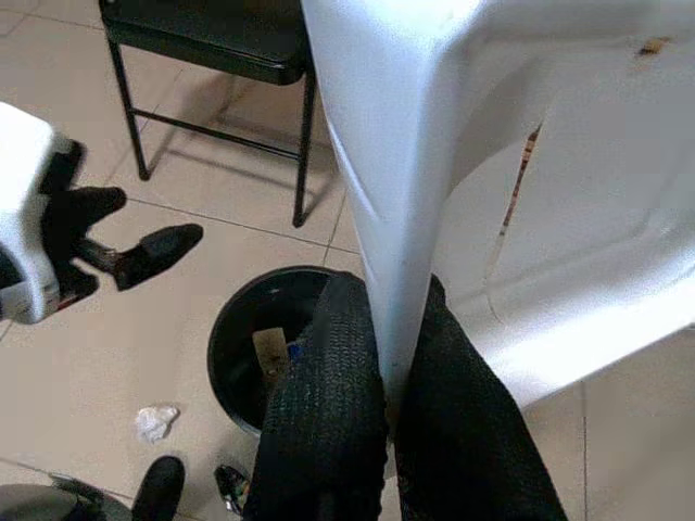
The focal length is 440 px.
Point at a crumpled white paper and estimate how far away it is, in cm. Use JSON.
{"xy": [155, 422], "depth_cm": 76.4}
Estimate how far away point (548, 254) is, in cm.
25.0
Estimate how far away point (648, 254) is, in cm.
27.9
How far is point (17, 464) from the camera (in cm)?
75.8
